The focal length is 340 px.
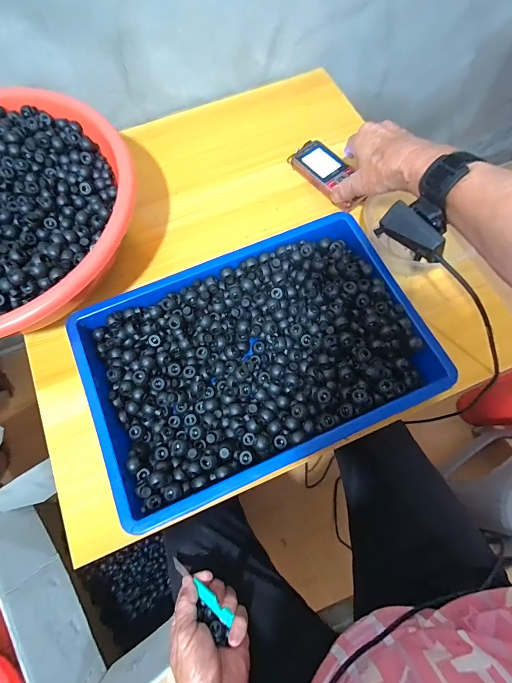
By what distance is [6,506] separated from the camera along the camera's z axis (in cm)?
60.3

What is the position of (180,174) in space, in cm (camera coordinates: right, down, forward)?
(-12.1, -26.6, 55.0)

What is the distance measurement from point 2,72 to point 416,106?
2.718ft

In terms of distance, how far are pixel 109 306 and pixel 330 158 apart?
15.57 inches

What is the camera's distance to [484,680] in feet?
0.756

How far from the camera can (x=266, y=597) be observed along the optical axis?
0.433 meters

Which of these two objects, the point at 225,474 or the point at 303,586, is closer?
the point at 225,474

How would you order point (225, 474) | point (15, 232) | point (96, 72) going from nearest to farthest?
1. point (225, 474)
2. point (15, 232)
3. point (96, 72)

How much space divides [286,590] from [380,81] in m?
0.953

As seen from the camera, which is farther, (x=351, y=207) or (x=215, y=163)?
(x=215, y=163)

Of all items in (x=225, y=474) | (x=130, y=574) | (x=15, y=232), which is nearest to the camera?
(x=225, y=474)

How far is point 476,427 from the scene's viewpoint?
34.69 inches

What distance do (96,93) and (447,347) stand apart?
623 mm

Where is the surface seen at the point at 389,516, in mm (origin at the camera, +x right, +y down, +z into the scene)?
(195, 256, 490)

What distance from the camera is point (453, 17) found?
2.269 feet

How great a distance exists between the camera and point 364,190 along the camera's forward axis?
1.402ft

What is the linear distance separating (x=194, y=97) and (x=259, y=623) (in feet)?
2.604

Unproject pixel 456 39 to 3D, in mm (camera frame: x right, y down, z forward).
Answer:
(416, -627, 731)

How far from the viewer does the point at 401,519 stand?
0.482 m

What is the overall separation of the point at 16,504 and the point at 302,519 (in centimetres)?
61.1

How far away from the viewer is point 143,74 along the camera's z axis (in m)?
0.526

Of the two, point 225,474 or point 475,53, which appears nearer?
point 225,474

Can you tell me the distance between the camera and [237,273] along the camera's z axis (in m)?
0.423
